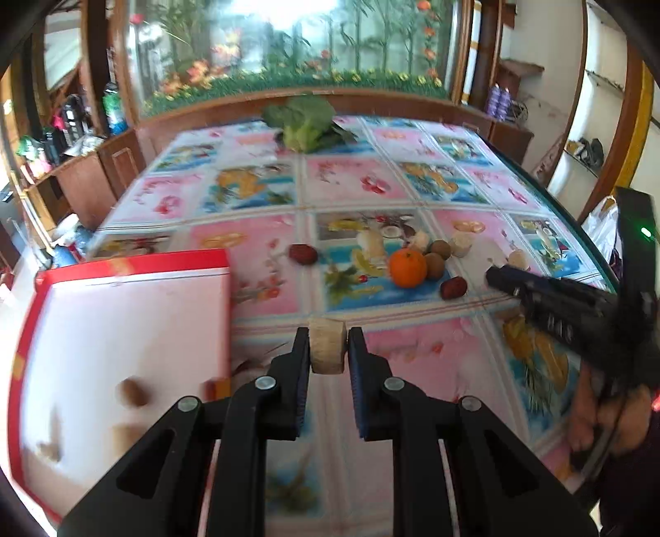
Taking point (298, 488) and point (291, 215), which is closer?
point (298, 488)

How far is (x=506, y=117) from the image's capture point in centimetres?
102.0

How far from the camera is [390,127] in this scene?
0.487 metres

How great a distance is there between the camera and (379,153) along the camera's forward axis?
1.327 ft

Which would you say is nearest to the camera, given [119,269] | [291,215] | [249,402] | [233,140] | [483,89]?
[249,402]

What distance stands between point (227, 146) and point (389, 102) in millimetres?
1031

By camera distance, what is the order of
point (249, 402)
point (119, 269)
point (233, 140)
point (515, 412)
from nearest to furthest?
point (249, 402), point (515, 412), point (119, 269), point (233, 140)

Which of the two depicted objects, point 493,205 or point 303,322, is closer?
point 303,322

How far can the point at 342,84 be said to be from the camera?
1.006m

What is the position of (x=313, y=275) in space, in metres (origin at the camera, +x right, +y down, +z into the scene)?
(-0.012, 0.003, 0.220)

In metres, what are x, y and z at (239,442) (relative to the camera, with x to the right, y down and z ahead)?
(-0.021, 0.041, 0.049)

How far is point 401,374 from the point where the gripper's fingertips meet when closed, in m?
0.072

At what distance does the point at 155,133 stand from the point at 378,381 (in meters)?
1.454

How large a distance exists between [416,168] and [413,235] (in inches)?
7.05

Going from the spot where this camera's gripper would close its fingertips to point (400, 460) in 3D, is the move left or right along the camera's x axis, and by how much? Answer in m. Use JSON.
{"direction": "right", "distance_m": 0.017}

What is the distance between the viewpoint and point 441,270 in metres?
0.209

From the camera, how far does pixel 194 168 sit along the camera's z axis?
1.199ft

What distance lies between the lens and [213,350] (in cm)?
16.5

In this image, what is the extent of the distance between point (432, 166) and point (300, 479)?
1.492 ft

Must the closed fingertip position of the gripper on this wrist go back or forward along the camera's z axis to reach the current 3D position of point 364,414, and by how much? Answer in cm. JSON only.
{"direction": "back", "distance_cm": 6.4}

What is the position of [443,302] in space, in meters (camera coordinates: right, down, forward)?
(0.101, 0.026, 0.204)

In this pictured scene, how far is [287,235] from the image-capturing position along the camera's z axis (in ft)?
0.831

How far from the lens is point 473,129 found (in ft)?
3.697

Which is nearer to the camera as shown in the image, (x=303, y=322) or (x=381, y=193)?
(x=303, y=322)

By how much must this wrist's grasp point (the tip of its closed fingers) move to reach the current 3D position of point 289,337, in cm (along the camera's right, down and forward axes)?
(-2.8, 1.3, 5.0)

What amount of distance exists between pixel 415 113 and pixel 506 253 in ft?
4.058

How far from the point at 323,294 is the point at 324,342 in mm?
104
